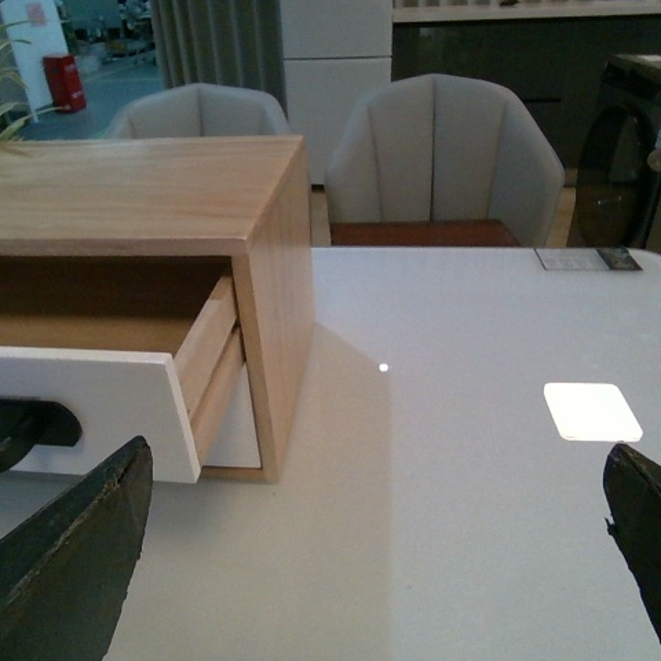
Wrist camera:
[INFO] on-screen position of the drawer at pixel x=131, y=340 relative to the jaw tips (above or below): above
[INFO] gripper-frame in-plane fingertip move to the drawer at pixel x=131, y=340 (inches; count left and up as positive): (+6.0, -5.0)
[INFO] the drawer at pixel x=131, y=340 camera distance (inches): 15.3
